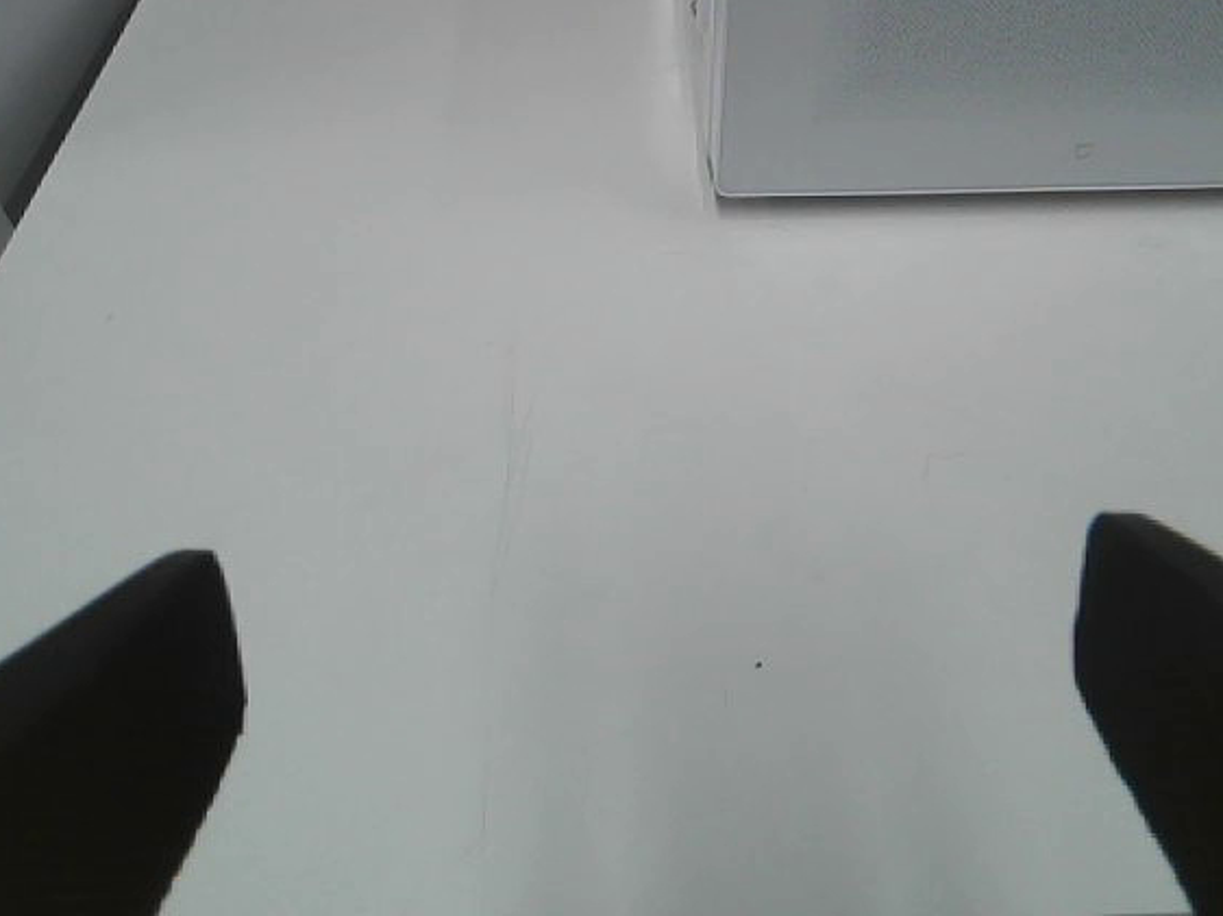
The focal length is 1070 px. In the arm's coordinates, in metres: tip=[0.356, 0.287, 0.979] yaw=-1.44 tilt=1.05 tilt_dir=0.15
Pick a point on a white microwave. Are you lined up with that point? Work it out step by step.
White microwave: pixel (1041, 25)
Spot straight below the gripper: below the image
Offset right in the image ≈ 0.160 m
Offset up in the image ≈ 0.346 m
Image right, in the arm's axes = (cos(yaw), sin(yaw)) = (cos(-1.44), sin(-1.44)) = (0.130, -0.991)
Image up, in the arm's axes = (-sin(yaw), cos(yaw)) = (0.991, 0.130)
Move = offset right * image right + offset up * image up = 0.160 * (0.130, -0.991) + 0.346 * (0.991, 0.130) = (0.364, -0.114) m
New position = tip + move = (0.356, 0.287) + (0.364, -0.114) = (0.720, 0.173) m
Distance to move = sqrt(0.364^2 + (-0.114)^2) = 0.381 m
Lined up (within 0.02 m)? 0.381 >= 0.02, so no
